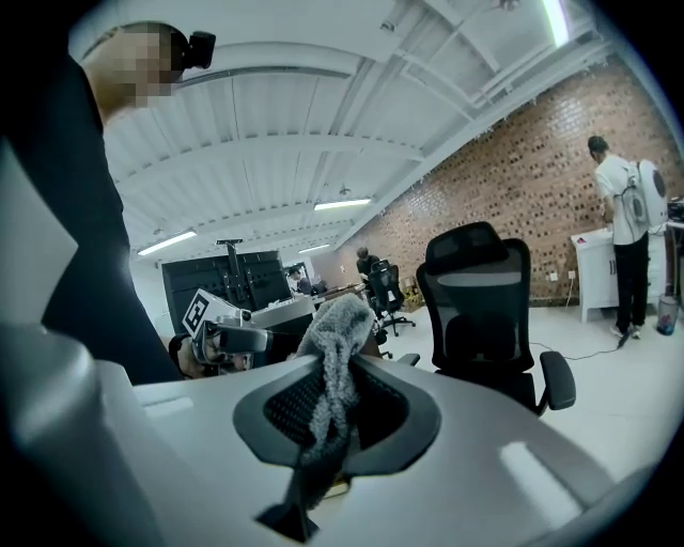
Question: Work out how far the spot at pixel [324, 133] is from the camera's viewpoint.
Answer: 162 cm.

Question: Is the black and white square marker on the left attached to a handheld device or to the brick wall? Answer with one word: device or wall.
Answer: Device

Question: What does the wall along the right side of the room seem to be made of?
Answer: Brick

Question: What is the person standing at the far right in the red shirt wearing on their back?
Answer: A backpack, but the shirt is white, not red.

Question: What's the depth to the spot at pixel [274, 188]?
Answer: 239 cm.

Question: How far is the grey cloth at [333, 343] from me, looking through this camera?
Answer: 10 cm.

Question: Length of the straight line joining the spot at pixel [429, 204] and the grey cloth at [333, 343]?
Answer: 322 cm.

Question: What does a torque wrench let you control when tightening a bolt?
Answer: How much turning force is applied

